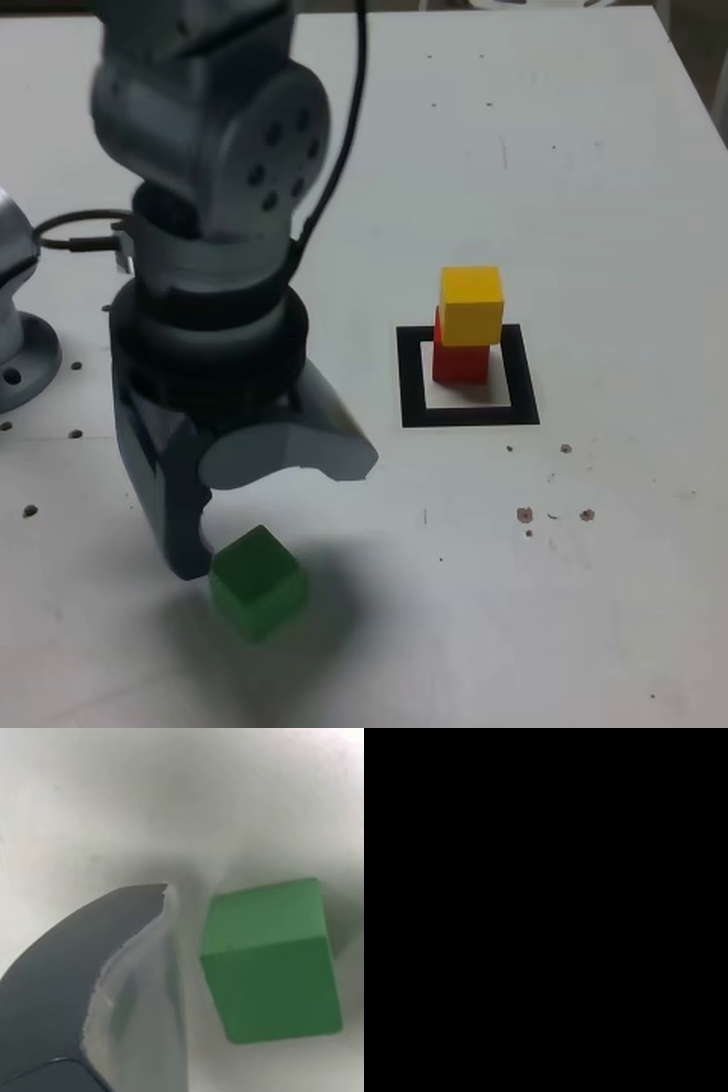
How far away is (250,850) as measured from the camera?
0.192 metres

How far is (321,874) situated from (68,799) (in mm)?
94

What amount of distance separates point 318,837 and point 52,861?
0.099 meters

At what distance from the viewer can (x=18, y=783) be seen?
0.192 metres

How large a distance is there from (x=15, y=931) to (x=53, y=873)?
3.6 cm

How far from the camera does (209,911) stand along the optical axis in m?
0.194

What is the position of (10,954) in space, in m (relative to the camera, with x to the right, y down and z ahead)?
(-0.077, 0.020, 0.234)

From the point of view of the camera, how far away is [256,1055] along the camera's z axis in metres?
0.242

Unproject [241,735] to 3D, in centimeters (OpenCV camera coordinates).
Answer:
(1.9, -5.5, 17.3)

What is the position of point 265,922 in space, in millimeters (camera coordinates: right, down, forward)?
(27, 4, 174)

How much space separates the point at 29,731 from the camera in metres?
0.182

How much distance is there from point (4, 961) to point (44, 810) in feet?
0.255

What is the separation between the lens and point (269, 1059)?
0.243 m

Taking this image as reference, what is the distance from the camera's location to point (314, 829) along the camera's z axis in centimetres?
18.5

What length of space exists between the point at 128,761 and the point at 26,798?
0.042 metres

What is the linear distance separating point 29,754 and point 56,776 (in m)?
0.012

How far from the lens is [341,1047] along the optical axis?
0.232 metres

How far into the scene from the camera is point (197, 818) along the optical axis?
0.621 ft
